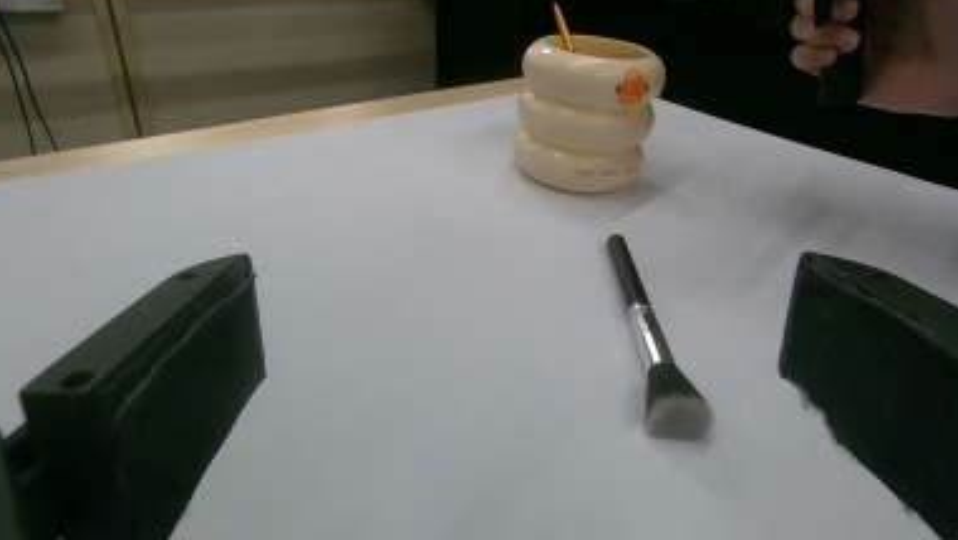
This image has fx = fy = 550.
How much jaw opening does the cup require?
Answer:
9.6 centimetres
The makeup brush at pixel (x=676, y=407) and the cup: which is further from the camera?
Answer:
The cup
